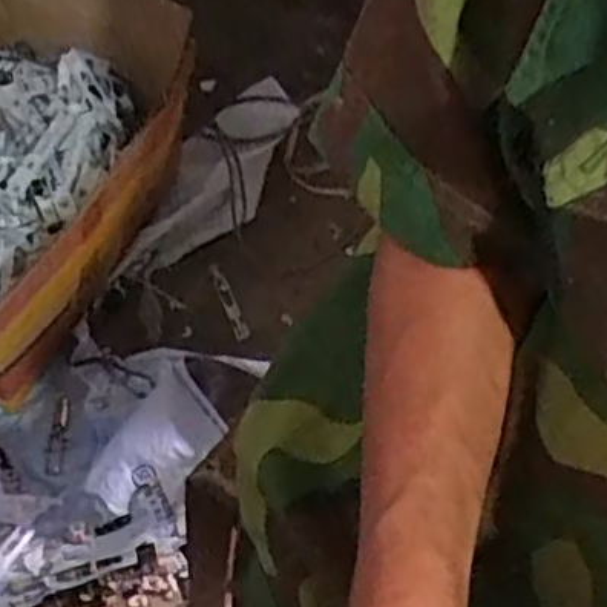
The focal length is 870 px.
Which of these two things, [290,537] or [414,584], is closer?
[414,584]

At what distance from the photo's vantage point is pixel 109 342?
1.081 metres

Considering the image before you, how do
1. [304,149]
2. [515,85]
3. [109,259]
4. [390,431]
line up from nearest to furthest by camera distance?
[515,85]
[390,431]
[109,259]
[304,149]

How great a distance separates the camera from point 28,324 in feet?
2.965

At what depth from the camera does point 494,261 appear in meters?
0.365

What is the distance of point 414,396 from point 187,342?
2.544ft

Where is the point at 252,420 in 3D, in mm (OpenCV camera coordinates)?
(-28, 65, 473)

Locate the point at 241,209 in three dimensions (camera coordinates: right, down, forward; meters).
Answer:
(-0.084, -0.125, 1.183)

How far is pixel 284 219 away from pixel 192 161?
0.147 meters

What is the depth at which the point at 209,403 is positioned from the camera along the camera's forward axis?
3.189ft

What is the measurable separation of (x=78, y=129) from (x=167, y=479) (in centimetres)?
43.0

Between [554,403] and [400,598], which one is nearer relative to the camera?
[400,598]

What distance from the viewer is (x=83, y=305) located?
1.069 m

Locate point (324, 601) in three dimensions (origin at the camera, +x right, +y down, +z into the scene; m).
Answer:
(0.011, 0.154, 0.435)

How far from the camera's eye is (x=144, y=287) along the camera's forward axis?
1131mm

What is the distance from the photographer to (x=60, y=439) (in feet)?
3.237

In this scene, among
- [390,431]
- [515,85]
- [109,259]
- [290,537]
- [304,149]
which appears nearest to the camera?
[515,85]

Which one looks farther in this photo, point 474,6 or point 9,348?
point 9,348

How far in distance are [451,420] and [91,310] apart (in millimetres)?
803

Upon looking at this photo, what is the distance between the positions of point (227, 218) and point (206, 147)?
105mm

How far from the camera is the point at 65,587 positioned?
0.907 metres

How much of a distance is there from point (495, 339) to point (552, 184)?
0.394 feet

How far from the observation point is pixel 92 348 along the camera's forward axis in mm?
1059
